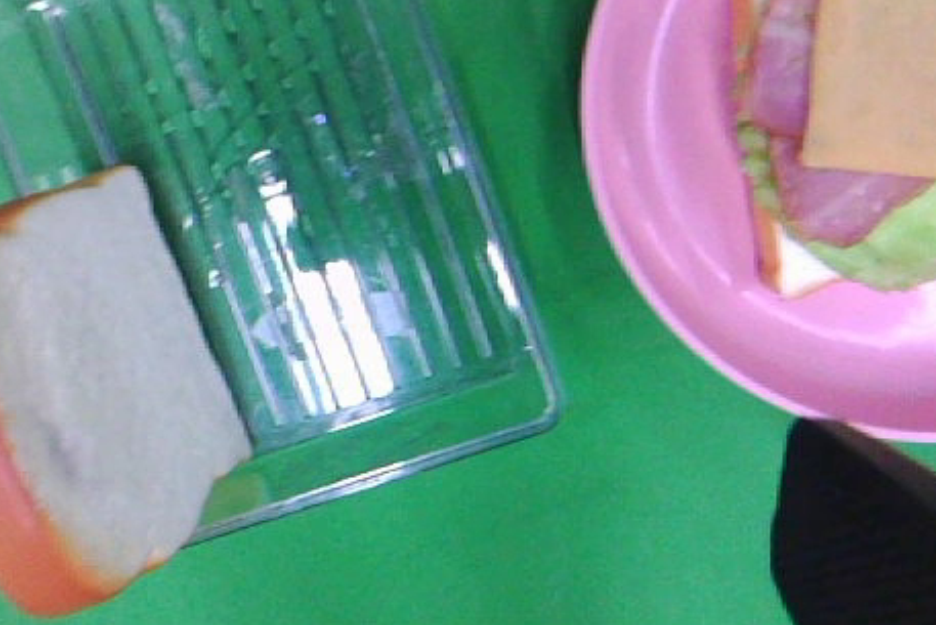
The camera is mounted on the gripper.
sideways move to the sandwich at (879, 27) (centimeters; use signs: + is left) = -15.2
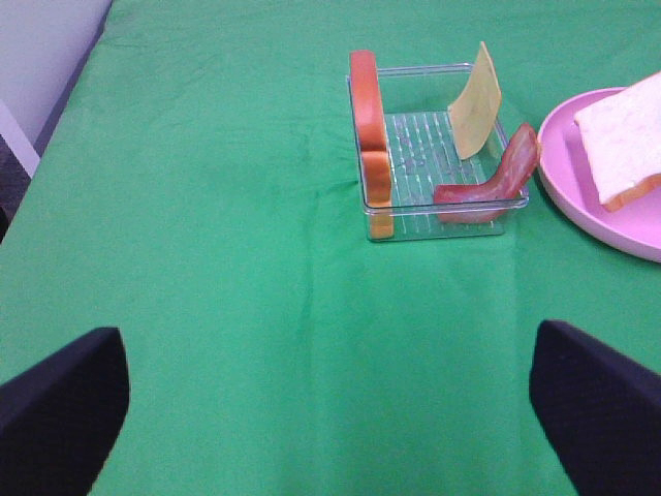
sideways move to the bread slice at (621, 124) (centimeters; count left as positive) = -26.3
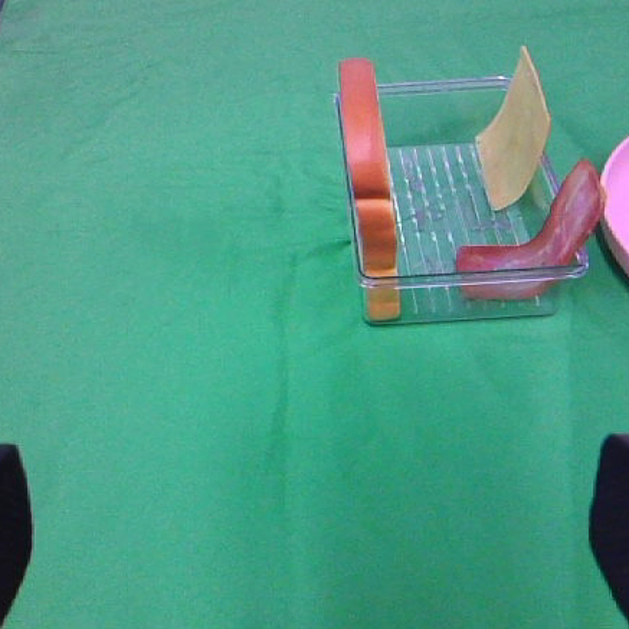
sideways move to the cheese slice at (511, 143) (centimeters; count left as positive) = -14.6
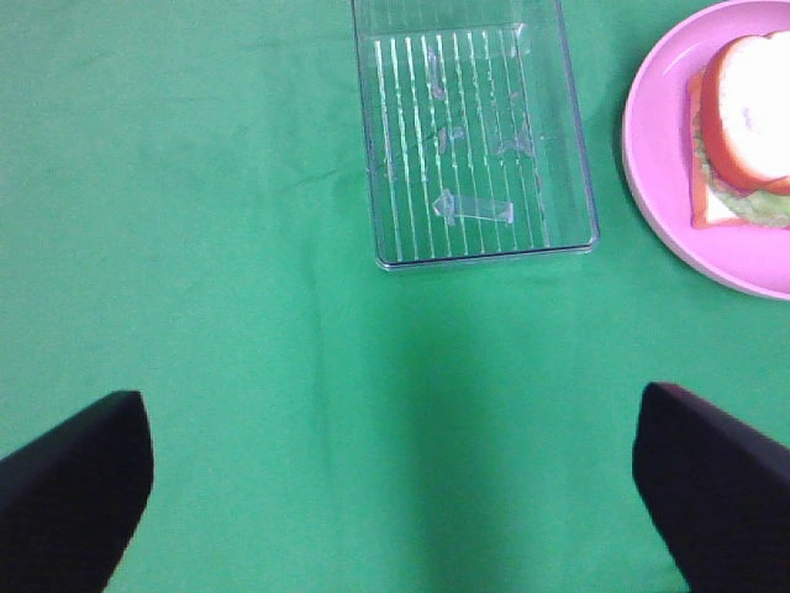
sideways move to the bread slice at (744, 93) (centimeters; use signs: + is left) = -21.8
